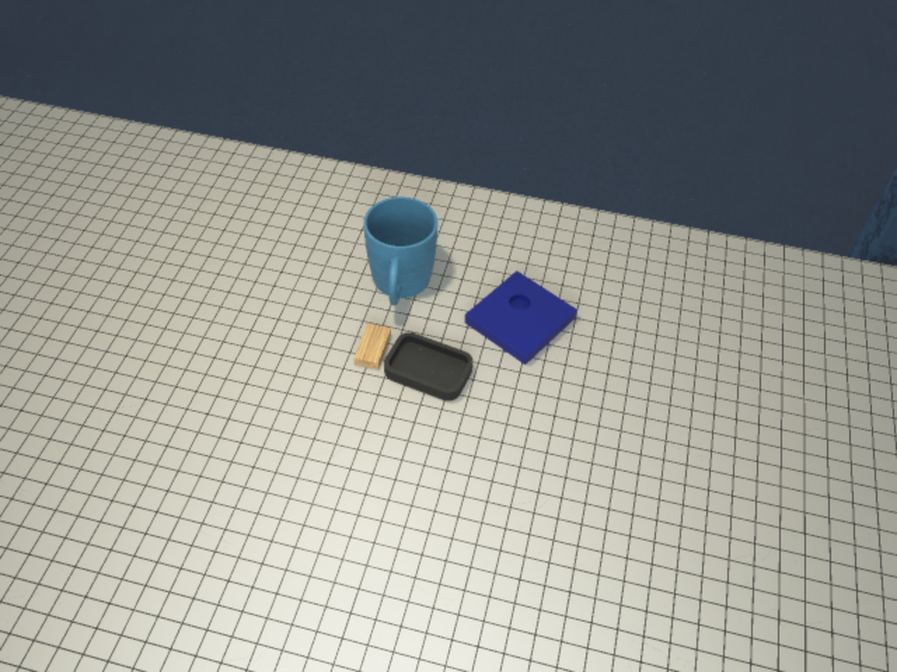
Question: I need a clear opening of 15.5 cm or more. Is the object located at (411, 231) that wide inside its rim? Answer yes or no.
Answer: no

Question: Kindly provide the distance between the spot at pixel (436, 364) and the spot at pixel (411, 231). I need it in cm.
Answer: around 19.3 cm

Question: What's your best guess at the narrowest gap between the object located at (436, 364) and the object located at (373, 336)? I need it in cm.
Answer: around 0.6 cm

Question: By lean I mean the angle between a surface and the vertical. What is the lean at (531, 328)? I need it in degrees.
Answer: around 90 deg

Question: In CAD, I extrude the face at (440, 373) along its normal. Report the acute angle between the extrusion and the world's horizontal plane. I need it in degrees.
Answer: around 90 deg

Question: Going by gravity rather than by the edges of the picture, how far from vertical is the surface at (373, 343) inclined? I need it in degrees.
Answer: around 90 deg

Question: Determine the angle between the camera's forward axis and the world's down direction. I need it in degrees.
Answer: around 39 deg

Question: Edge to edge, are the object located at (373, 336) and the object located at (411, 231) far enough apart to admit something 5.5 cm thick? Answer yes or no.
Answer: no

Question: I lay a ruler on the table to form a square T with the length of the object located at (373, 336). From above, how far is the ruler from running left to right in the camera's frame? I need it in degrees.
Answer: around 11 deg

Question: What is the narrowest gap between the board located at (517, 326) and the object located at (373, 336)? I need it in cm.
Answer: around 9.3 cm

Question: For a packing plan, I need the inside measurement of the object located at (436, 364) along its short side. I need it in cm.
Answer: around 5.3 cm

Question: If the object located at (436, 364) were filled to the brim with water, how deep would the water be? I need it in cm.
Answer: around 1.1 cm

